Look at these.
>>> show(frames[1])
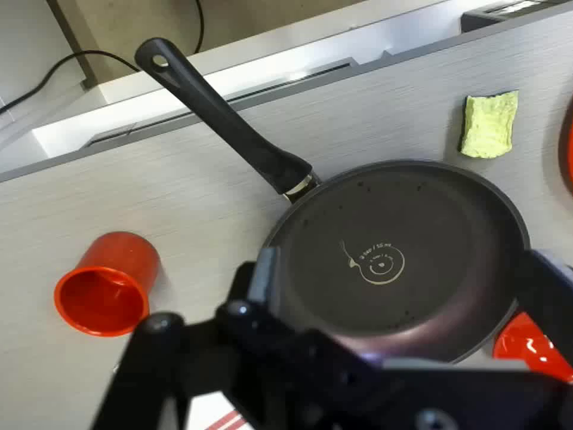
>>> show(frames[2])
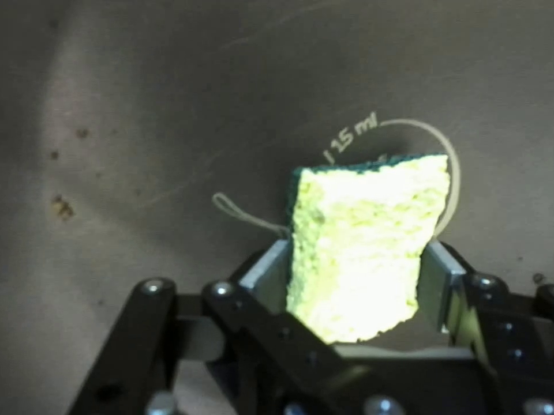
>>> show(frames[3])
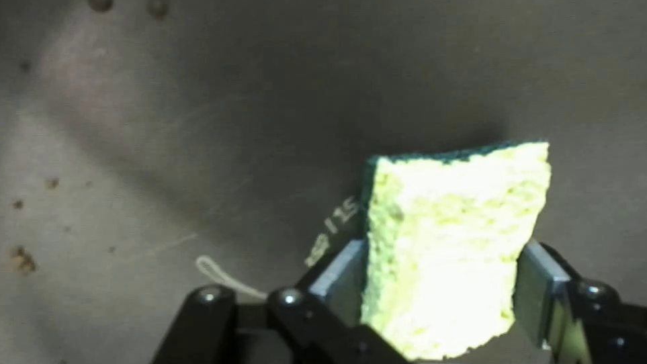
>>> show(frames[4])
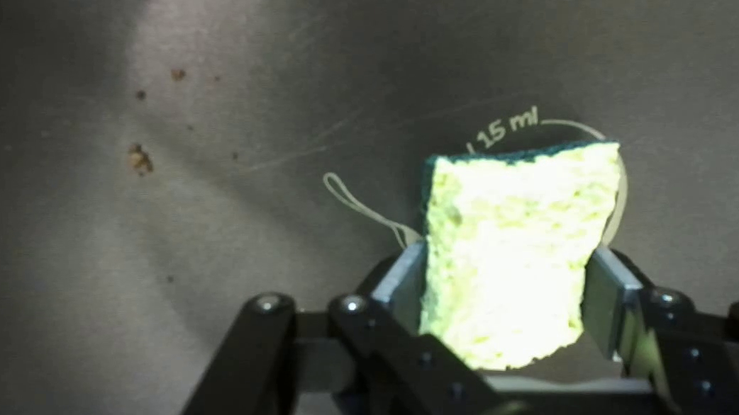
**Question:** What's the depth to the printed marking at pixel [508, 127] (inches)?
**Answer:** 5.7 inches, roughly.

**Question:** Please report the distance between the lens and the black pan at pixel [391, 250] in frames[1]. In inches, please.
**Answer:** Its depth is about 20.6 inches.

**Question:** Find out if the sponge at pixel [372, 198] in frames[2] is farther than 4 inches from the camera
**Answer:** yes

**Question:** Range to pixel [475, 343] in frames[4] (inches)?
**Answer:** 5.8 inches, roughly.

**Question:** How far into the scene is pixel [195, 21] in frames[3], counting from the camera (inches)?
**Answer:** 5.0 inches, roughly.

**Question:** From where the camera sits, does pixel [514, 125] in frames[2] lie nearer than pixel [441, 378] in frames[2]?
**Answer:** no

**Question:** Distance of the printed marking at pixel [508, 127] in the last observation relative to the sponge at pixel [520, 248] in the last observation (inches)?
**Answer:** I get 1.4 inches.

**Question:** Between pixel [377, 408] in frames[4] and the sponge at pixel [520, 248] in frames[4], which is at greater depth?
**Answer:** The sponge at pixel [520, 248] in frames[4], it's more distant.

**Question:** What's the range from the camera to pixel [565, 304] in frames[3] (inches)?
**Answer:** It's about 4.6 inches away.

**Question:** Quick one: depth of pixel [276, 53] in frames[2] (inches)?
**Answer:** The depth is 5.2 inches.

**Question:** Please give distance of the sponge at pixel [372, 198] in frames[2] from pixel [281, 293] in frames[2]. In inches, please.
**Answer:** Roughly 1.7 inches.

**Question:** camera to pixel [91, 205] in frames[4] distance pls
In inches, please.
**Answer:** Its depth is about 5.9 inches.

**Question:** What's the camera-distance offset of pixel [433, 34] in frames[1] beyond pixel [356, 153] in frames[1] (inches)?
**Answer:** Roughly 15.8 inches.

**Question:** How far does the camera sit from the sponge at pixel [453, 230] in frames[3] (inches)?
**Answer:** It's about 5.4 inches away.

